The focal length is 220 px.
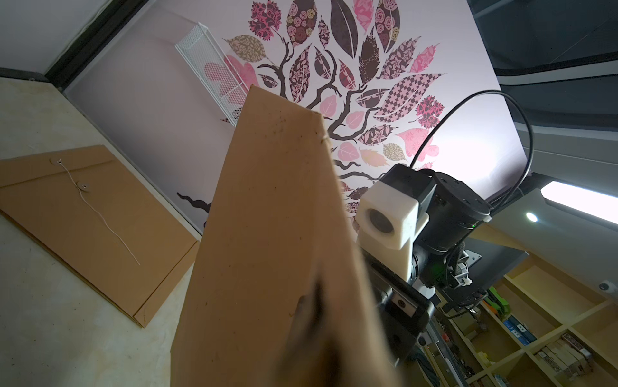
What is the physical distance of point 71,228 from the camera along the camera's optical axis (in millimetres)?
366

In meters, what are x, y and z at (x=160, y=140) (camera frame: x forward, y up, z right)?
(0.602, 0.119, -0.422)

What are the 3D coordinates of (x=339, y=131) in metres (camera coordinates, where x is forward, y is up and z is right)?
(0.625, 0.148, 0.081)

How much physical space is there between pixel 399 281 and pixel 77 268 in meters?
0.48

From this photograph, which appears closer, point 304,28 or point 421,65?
point 304,28

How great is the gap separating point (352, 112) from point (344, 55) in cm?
13.6

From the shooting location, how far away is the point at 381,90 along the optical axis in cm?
59.7

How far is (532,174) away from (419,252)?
2.429 ft

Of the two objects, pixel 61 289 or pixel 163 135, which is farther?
pixel 163 135

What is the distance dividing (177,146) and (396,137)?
2.078ft

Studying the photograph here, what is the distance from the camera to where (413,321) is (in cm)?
17.2

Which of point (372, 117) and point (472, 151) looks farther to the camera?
point (472, 151)

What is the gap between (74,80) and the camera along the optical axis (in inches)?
21.30

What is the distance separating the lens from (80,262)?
0.35 meters

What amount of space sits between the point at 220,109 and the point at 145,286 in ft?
1.38

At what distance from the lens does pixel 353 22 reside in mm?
549

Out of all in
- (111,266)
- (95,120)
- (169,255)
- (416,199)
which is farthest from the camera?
(95,120)

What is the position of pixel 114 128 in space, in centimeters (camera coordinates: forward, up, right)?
(58.2, 14.4, -53.4)

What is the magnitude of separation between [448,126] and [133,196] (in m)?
0.85

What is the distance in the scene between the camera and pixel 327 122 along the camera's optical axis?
616mm

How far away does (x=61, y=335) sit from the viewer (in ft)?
0.95

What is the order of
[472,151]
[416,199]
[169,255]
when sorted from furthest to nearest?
[472,151]
[169,255]
[416,199]

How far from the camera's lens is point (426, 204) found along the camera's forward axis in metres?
0.15
